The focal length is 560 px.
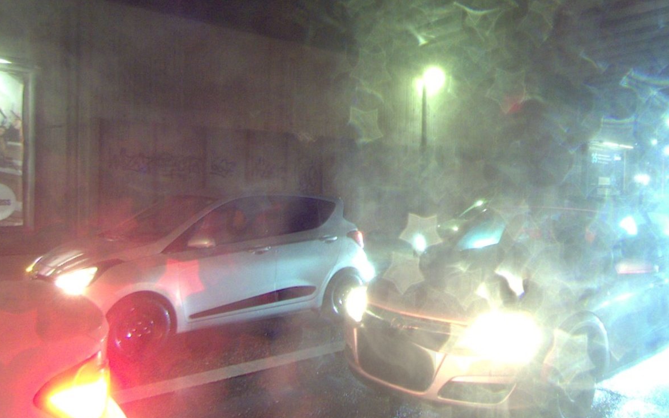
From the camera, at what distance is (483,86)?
18334mm

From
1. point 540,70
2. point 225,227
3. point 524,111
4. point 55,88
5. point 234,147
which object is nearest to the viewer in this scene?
point 225,227

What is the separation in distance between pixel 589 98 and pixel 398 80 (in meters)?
12.4

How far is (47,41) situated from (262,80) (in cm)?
444

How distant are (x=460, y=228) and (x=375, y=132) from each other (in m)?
10.4

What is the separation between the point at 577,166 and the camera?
2263 cm

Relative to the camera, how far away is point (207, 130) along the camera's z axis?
12029 millimetres

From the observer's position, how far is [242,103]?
12.6 meters

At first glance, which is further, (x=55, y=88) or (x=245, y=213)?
(x=55, y=88)

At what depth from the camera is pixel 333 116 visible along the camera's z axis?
1426 centimetres

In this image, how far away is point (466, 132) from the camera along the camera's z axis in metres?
17.8

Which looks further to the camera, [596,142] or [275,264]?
[596,142]

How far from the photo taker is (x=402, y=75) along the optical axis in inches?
621

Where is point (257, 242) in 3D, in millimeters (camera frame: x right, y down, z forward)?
(-771, 324, 5682)

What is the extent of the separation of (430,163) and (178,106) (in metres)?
7.98

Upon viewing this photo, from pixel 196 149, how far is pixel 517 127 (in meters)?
12.4

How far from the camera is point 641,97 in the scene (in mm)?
23070

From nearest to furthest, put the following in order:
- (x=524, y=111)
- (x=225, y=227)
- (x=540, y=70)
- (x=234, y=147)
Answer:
(x=225, y=227), (x=234, y=147), (x=540, y=70), (x=524, y=111)

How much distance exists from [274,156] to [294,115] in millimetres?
1118

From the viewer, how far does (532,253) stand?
5.14 meters

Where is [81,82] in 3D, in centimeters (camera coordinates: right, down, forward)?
(-464, -223, 1045)

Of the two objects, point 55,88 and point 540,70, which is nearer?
point 55,88

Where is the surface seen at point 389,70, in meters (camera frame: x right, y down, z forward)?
(1.54, -3.71, 15.45)
